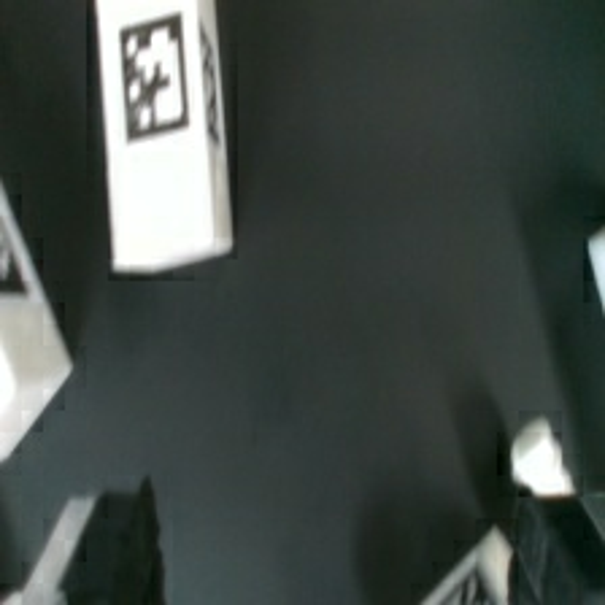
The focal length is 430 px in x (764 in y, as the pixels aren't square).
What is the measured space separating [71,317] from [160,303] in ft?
0.11

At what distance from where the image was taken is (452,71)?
0.526 feet

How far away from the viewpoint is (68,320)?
162 mm

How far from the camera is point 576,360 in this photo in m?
0.16

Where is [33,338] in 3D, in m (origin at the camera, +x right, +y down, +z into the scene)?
(-0.094, 0.008, 0.148)

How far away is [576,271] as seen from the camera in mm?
160

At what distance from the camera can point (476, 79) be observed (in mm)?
160

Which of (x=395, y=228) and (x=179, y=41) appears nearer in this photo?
(x=179, y=41)

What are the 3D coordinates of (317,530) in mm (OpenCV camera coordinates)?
(4, 49, 161)

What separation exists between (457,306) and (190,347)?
0.10m

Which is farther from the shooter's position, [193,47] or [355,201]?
[355,201]

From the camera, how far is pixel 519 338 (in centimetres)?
16.0

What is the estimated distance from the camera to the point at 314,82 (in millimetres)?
161

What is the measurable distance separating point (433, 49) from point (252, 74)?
6.8cm

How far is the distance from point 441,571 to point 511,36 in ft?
0.38

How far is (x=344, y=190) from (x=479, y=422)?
7.0 cm

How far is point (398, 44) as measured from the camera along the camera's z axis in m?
0.16

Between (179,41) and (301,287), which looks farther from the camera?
(301,287)

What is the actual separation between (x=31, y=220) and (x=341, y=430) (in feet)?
0.41

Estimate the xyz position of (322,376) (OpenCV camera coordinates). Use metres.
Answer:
(0.006, 0.017, 0.161)

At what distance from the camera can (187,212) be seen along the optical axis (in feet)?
0.43
